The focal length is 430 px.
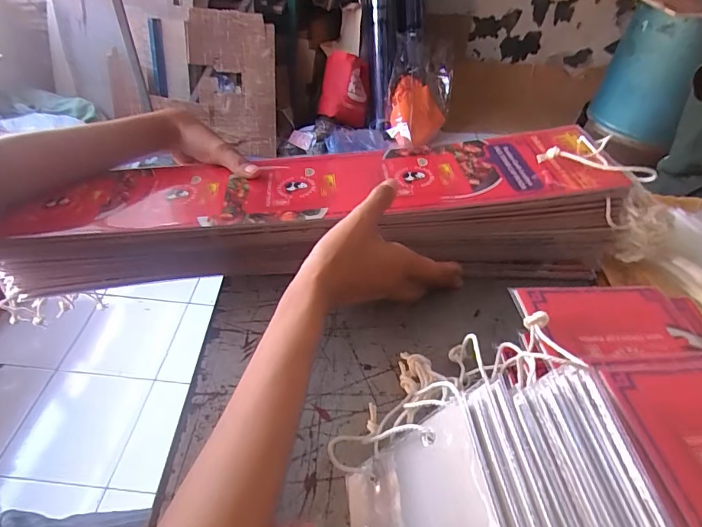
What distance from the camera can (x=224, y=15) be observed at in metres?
1.877

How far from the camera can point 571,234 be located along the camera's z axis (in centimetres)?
39.7

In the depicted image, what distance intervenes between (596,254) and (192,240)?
367mm

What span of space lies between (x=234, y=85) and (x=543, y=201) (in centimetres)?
193.5

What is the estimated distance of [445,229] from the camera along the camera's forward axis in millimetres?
380

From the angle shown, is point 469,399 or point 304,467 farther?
point 304,467

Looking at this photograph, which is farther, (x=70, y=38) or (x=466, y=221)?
(x=70, y=38)

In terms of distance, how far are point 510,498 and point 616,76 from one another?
2077 mm

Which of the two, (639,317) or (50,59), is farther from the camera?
(50,59)

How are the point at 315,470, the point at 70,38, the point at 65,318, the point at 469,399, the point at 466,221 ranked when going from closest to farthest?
the point at 469,399
the point at 315,470
the point at 466,221
the point at 65,318
the point at 70,38

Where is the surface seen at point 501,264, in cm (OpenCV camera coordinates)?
(14.2, 0.1, 41.7)

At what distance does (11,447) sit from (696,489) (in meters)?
1.463

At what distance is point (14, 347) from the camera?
1.266m

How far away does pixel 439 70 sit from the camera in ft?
7.597

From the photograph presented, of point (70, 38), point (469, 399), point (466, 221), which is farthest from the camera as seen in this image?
point (70, 38)

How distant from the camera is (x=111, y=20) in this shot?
1.733 metres

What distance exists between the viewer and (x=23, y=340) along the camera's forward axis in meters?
1.280

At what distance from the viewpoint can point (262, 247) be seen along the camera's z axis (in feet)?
1.249

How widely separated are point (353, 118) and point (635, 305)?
6.932 feet

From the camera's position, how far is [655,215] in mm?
386

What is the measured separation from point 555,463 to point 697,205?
0.458 metres

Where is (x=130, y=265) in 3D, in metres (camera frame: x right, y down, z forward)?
(-0.200, 0.002, 0.386)

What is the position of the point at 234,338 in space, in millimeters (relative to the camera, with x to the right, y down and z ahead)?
(-96, 62, 356)
